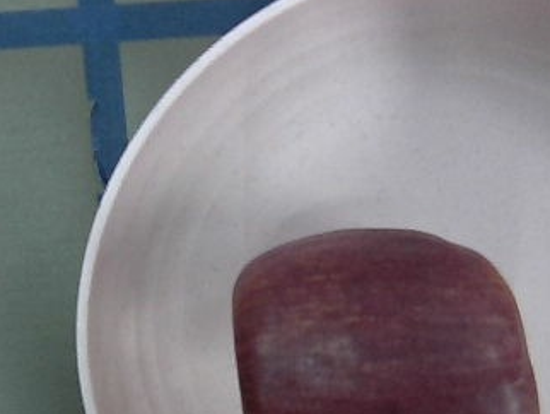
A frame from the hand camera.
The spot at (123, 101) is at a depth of 22 centimetres.
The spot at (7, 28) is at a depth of 22 centimetres.
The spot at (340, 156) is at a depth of 23 centimetres.
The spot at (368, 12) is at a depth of 21 centimetres.
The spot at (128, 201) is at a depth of 20 centimetres.
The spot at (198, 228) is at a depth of 22 centimetres.
